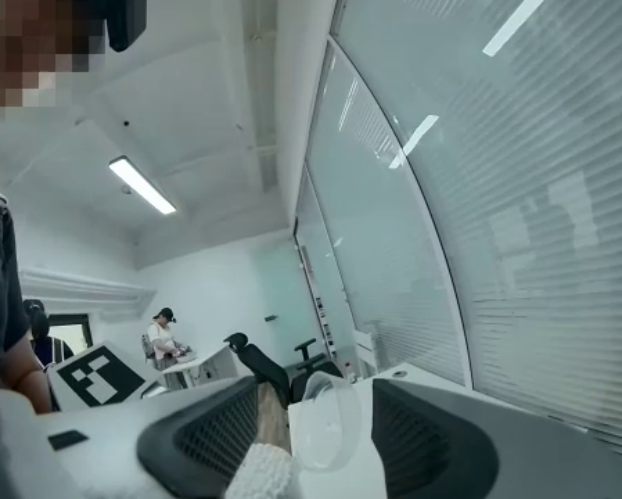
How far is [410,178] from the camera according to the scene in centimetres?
65.2

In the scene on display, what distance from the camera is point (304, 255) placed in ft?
12.040

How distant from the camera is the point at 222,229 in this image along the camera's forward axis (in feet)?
12.127

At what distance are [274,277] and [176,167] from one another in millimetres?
2314

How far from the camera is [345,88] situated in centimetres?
88.4

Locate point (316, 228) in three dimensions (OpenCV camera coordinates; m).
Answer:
(0.054, -0.211, 2.041)

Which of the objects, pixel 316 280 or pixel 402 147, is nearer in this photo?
pixel 402 147

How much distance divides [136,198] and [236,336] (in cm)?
288.8

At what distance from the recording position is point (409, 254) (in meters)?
0.754

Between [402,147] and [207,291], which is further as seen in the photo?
[207,291]

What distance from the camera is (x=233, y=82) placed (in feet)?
5.787

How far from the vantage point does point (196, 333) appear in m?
3.150

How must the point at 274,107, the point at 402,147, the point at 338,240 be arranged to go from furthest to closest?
the point at 274,107
the point at 338,240
the point at 402,147

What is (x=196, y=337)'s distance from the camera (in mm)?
3131

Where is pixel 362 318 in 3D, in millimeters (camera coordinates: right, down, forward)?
(356, 474, 1376)

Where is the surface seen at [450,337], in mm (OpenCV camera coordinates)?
(468, 287, 582)

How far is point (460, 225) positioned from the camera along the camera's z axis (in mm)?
505

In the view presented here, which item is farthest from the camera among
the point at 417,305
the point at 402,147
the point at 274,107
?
the point at 274,107

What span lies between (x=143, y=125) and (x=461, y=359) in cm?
322.4

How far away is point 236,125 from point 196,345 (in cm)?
342.6

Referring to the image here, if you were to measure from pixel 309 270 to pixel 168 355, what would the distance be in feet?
8.419

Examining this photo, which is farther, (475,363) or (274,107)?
(274,107)

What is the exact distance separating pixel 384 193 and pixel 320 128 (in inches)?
31.82
